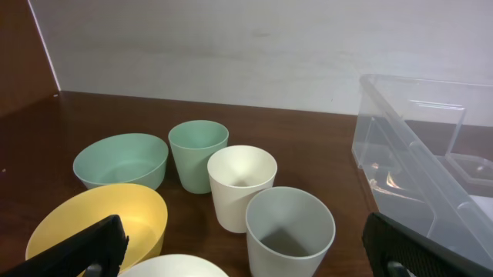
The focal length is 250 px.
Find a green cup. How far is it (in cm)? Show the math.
Location: (197, 137)
Edges: (181, 185), (204, 120)
Size in pixels = √((204 - 181)² + (185 - 120)²) = 69 px
Real size ≈ 9.7 cm
Distance from the camera = focal length × real size / size in pixels = 250 × 9.7 / 69 = 35.1 cm
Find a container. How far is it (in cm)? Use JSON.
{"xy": [424, 149], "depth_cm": 21.3}
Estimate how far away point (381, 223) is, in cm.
8.5
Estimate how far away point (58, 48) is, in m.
0.61
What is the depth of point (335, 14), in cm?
50.9
